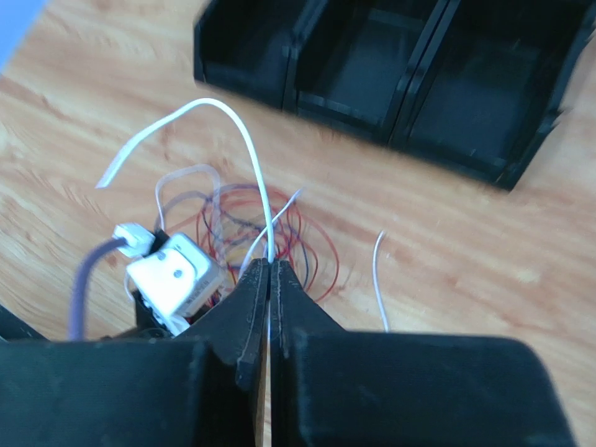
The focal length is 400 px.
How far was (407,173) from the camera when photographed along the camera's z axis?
43.1 centimetres

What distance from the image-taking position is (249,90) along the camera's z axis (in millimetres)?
444

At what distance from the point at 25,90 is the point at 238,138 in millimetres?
351

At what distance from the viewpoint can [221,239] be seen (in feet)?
1.459

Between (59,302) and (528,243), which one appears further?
(59,302)

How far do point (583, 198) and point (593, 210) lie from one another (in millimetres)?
13

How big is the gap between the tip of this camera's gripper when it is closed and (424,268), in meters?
0.289

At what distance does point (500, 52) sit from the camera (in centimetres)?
44.8

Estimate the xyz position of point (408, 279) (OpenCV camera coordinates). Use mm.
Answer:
(108, 55, 403)

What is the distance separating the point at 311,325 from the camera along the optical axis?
85 millimetres

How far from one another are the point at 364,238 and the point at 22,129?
1.628 feet

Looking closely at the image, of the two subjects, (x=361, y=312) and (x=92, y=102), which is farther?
(x=92, y=102)

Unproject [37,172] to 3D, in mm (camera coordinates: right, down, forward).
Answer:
(-351, -69, 512)

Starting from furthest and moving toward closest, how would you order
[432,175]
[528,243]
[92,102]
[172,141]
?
[92,102]
[172,141]
[432,175]
[528,243]

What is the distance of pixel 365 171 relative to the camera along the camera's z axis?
0.439 metres

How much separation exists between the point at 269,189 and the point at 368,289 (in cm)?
15.3

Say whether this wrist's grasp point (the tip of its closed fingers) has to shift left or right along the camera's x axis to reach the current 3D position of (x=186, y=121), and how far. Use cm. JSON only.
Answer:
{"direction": "left", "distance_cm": 12.9}

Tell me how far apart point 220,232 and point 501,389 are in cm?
42.7

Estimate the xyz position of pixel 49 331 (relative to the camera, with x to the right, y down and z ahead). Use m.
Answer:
(-0.292, 0.128, 0.447)

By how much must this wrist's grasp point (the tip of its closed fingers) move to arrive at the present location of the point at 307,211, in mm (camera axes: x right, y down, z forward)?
(21, -30, 289)

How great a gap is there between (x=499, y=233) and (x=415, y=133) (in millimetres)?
127

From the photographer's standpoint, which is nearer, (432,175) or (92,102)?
(432,175)

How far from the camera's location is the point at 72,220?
482 mm

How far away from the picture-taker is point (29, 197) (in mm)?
502

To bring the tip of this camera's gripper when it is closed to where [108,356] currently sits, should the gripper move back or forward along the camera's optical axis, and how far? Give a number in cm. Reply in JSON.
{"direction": "back", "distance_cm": 11.7}

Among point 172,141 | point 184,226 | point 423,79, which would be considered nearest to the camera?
point 423,79

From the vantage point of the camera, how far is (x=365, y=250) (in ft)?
1.367
